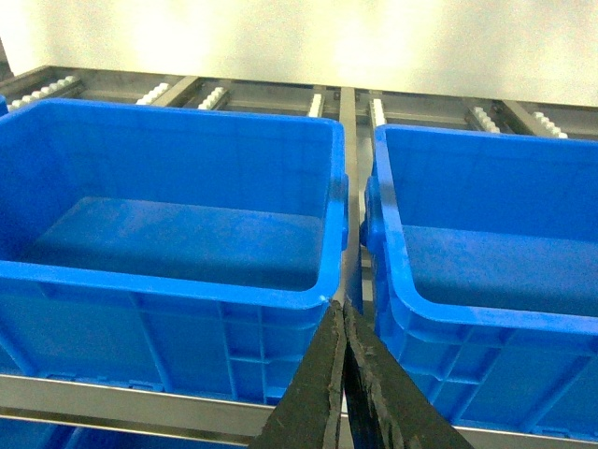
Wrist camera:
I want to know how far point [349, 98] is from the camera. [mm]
976
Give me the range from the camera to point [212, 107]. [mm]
987
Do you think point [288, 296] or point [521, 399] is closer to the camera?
point [288, 296]
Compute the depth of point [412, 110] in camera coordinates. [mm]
1077
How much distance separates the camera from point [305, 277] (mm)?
492
